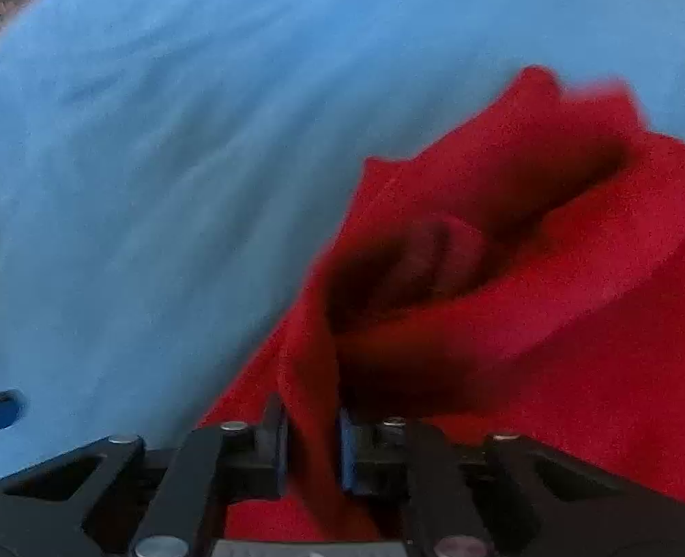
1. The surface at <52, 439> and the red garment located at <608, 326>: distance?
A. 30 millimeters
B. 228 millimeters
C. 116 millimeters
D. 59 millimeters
B
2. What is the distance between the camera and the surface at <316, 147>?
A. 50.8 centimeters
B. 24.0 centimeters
B
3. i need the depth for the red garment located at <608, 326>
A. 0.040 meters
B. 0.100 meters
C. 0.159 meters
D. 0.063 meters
C
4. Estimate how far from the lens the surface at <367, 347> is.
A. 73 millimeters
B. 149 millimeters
B
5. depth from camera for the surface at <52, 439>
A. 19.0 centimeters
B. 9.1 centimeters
A
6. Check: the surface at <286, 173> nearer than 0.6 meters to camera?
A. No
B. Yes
B
